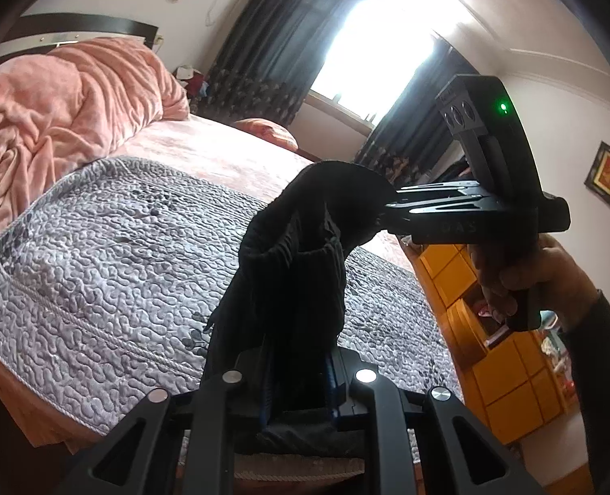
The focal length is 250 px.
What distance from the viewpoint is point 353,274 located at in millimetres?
771

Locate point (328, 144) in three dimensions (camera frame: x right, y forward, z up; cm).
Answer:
(31.3, 308.6, 136.2)

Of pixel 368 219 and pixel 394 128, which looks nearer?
pixel 368 219

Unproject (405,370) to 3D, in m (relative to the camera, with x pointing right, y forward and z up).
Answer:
(0.266, 0.553, -0.316)

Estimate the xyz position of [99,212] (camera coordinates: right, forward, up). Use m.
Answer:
(-0.470, 0.425, 0.091)

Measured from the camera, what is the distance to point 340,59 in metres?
2.457

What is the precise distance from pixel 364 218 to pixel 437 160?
376.2 cm

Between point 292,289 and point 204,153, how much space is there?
1.017 metres

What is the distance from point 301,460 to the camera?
0.963 ft

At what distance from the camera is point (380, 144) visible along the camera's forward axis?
118.01 inches

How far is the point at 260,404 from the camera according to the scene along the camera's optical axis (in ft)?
0.219

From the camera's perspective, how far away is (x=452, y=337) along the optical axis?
5.379 ft

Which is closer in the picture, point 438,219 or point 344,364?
point 344,364

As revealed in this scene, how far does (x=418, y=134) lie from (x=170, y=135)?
10.308 ft

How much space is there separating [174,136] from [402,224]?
1.144 meters

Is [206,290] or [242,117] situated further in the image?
[242,117]

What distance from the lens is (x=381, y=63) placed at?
247.3 cm

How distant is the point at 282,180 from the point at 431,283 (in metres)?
1.842

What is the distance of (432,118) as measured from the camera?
9.145 feet

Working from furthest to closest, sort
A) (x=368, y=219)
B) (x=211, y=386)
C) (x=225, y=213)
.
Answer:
(x=225, y=213), (x=368, y=219), (x=211, y=386)

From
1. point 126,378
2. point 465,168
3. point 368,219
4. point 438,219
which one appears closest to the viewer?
point 438,219

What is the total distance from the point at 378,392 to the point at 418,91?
3.609 meters

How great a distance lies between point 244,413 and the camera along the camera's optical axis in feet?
0.204
